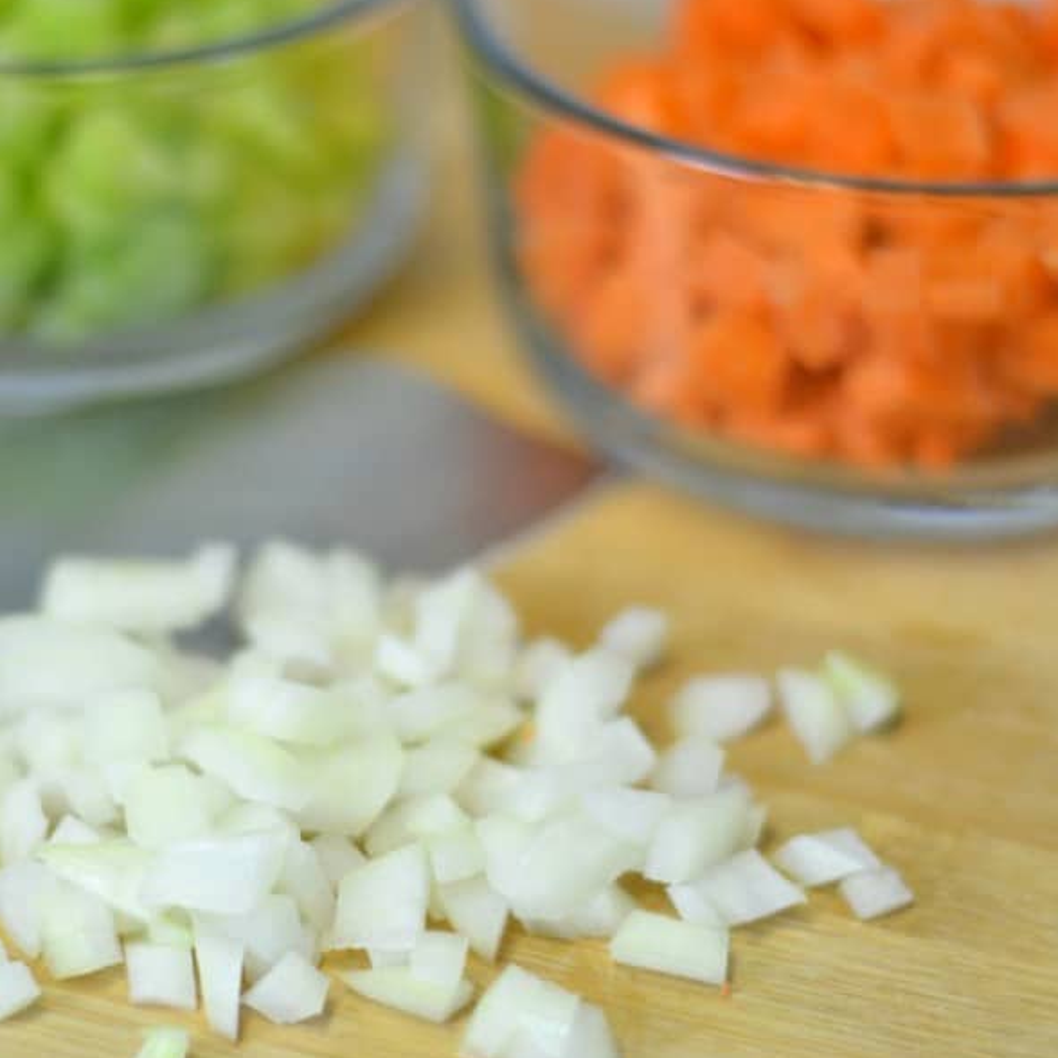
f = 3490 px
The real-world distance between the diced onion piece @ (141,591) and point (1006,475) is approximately 10.0 cm.
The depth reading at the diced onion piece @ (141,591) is 38.2 cm.
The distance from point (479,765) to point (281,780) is 2.3 cm.
